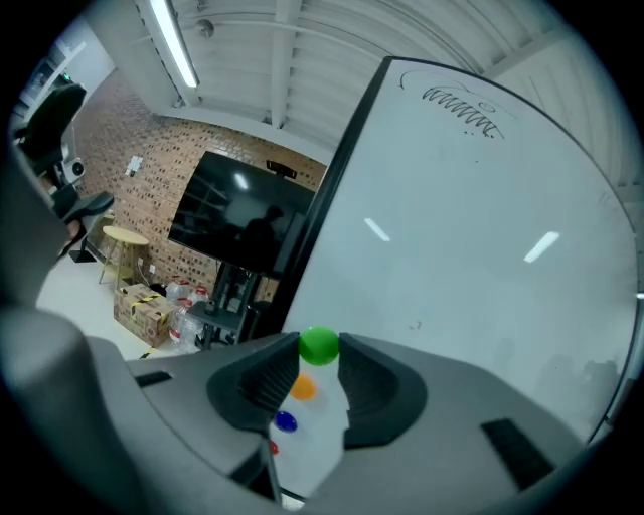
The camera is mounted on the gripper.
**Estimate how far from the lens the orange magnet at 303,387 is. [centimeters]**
About 11.4 centimeters from the camera.

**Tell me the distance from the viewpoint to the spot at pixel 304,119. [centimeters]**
About 162.7 centimeters from the camera.

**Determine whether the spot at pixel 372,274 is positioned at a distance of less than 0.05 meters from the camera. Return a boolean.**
false

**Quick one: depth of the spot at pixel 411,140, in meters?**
0.130 meters or so.

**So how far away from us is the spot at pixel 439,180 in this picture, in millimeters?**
116 millimeters or so.

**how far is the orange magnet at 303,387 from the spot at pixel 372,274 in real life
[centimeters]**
Around 12.2 centimeters, point to point.

